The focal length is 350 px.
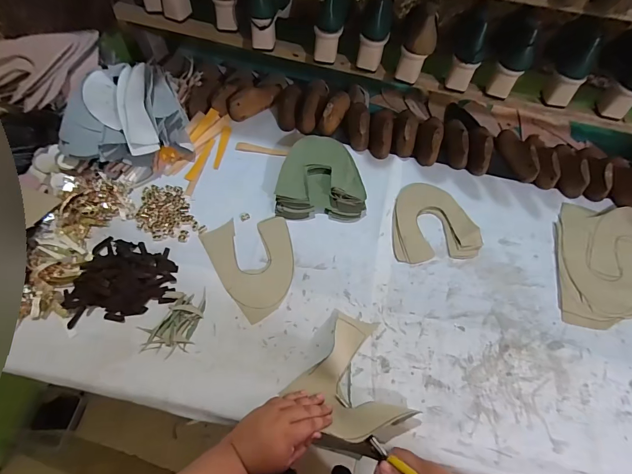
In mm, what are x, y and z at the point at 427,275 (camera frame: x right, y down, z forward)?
(205, 71, 643)

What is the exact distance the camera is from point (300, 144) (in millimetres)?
723

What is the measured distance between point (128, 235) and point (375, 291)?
464 mm

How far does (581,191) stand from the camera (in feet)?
2.366

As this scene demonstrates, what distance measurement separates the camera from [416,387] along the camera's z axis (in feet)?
1.794

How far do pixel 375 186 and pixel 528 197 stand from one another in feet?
1.084

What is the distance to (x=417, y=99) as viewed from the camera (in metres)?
1.054

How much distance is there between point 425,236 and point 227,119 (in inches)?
19.70

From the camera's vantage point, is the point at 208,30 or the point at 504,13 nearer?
the point at 504,13

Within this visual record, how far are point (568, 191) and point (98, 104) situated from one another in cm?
96.9

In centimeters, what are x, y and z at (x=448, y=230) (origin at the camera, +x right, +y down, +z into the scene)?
(25.9, -1.3, 68.7)

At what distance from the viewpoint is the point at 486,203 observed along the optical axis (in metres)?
0.727

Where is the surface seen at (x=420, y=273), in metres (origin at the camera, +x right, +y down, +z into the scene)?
(0.193, 0.066, 0.647)

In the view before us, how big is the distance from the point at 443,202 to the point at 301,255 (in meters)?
0.313

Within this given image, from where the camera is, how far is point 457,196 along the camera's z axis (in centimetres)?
72.9

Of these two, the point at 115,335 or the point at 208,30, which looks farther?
the point at 208,30

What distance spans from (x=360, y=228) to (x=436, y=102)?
59.2 cm

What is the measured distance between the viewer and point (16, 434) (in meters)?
1.127

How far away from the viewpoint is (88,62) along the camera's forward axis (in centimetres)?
70.6

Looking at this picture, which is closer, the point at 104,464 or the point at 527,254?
the point at 527,254

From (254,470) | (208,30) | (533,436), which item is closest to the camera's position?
(254,470)

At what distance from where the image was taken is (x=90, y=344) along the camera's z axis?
552mm

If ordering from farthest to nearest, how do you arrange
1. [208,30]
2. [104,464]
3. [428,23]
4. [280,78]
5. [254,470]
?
1. [104,464]
2. [280,78]
3. [208,30]
4. [428,23]
5. [254,470]
